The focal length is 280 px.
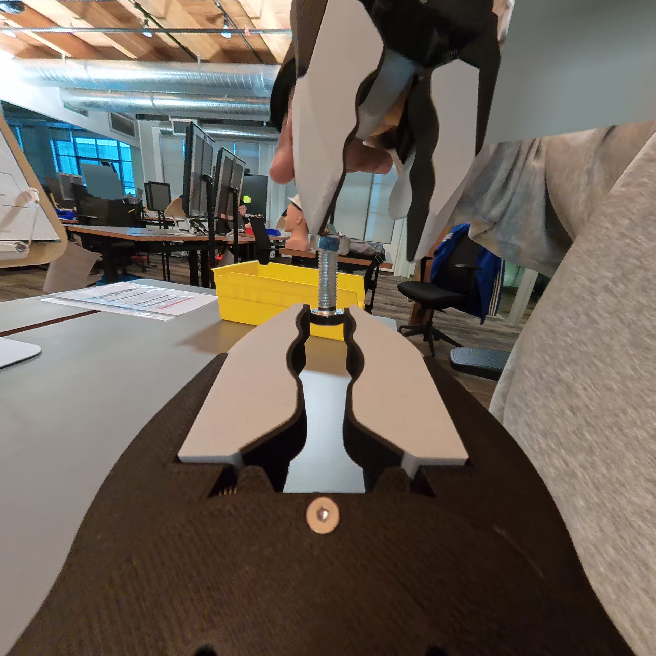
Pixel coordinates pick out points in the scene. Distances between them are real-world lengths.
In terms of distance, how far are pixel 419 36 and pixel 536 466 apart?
0.26 meters

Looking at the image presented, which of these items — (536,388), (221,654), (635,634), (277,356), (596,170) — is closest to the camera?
(221,654)

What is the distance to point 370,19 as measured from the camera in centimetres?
11.1

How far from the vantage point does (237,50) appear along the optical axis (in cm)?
426.4

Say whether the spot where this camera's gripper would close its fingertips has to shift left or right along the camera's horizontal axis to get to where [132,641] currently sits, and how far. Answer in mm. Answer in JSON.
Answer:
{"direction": "left", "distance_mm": 25}

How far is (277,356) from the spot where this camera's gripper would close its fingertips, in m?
0.06

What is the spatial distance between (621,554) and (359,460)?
16.8cm

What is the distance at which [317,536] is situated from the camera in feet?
0.15

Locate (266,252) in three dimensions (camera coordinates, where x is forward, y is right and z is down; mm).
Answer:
(3622, -812, -996)

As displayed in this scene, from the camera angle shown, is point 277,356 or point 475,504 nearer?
point 475,504

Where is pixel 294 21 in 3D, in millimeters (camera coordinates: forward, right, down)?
(104, -13, -116)

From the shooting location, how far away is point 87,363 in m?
0.36

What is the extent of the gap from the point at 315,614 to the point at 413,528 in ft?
0.07

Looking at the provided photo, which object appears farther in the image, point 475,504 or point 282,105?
point 282,105

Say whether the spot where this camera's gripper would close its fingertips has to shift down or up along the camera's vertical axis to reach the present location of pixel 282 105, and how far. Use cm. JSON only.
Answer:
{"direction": "up", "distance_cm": 11.2}

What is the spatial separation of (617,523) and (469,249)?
2.44 metres

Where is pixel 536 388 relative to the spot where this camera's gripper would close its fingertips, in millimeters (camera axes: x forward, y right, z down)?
(67, 161, 56)

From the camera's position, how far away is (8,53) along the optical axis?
4.68 m

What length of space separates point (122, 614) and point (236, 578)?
16 millimetres

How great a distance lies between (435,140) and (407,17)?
5.3 cm

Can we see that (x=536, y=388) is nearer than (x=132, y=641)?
No

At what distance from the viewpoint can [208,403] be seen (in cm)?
7.7

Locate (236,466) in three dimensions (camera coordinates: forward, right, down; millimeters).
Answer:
(63, -21, 32)

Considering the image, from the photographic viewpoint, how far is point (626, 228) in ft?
0.61

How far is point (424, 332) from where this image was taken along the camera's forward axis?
2.46 metres

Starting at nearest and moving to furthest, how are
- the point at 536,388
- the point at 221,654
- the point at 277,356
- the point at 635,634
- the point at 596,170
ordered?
the point at 221,654 < the point at 277,356 < the point at 635,634 < the point at 536,388 < the point at 596,170

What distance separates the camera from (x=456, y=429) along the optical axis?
0.227 feet
